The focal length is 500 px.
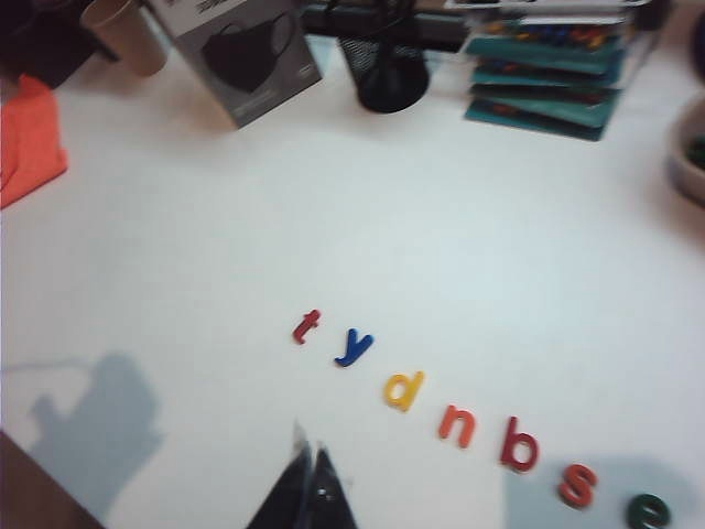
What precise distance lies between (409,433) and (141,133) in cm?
51.5

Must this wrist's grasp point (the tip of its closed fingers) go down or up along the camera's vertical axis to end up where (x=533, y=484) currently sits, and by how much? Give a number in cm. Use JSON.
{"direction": "down", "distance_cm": 10.8}

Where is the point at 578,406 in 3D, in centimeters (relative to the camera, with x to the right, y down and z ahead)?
(15.1, 9.8, 34.5)

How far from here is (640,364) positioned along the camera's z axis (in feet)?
1.136

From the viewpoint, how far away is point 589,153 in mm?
443

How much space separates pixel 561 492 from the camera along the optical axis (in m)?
0.321

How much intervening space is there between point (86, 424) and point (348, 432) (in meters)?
0.247

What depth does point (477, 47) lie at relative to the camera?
0.489 m

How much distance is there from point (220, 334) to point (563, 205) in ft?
1.056

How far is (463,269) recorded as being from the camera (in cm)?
42.1

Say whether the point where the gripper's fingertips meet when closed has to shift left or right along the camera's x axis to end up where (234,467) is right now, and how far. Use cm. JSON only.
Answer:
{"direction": "left", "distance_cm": 8.8}

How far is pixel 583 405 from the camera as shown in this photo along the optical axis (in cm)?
34.4

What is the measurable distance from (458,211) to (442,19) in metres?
0.277

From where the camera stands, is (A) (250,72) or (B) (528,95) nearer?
(B) (528,95)

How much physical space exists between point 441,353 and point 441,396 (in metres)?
0.034

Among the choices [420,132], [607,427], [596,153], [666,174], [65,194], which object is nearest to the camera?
[607,427]

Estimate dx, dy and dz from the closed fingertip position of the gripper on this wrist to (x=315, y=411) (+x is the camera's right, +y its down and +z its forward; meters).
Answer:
(-0.025, 0.080, 0.300)

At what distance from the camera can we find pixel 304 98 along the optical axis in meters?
0.592

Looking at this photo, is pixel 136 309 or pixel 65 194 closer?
pixel 136 309

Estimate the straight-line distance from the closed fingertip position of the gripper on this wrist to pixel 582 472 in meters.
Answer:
0.289

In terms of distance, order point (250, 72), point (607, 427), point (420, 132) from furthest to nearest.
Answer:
point (250, 72), point (420, 132), point (607, 427)

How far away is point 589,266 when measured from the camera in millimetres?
391

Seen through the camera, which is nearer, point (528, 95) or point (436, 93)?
point (528, 95)

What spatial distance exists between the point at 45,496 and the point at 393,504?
299 millimetres

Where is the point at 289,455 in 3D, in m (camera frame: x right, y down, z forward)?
(-0.053, 0.148, 0.385)

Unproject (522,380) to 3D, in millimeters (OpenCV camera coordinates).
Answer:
(118, 85, 363)

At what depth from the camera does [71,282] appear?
549 millimetres
